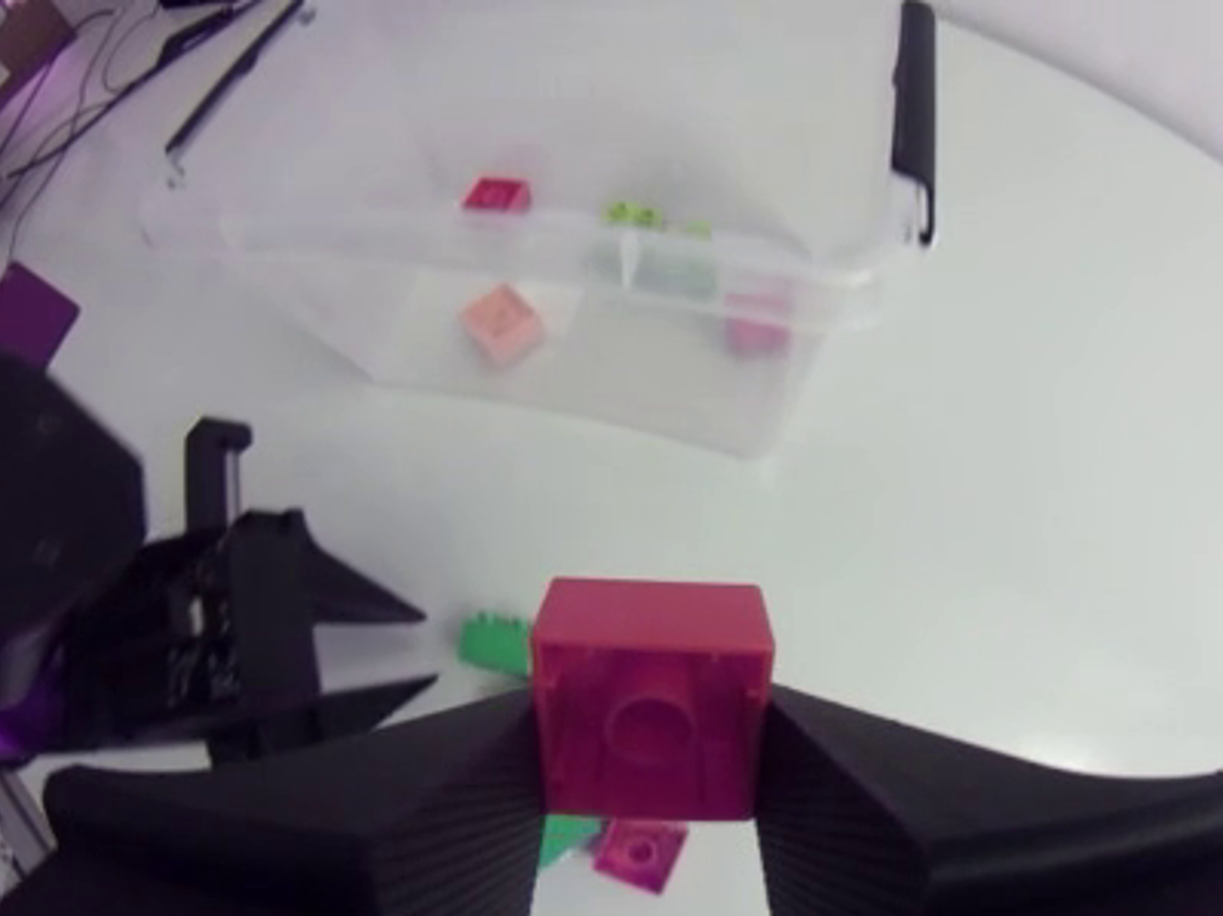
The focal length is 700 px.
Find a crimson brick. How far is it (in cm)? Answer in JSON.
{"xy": [654, 690], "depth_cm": 8.8}
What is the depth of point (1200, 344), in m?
0.330
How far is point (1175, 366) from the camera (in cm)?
32.7
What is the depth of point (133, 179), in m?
0.477
